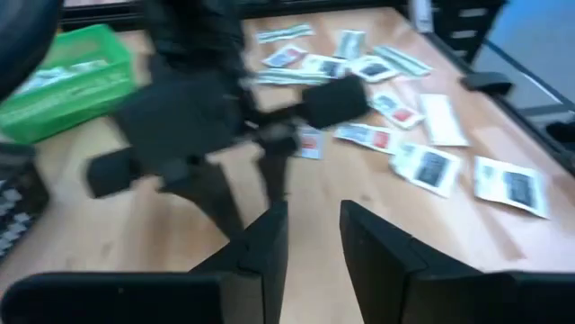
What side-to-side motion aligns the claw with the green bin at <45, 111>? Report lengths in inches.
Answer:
10.2 in to the left.
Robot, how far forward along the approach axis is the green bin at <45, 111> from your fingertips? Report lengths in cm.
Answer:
19.6 cm.
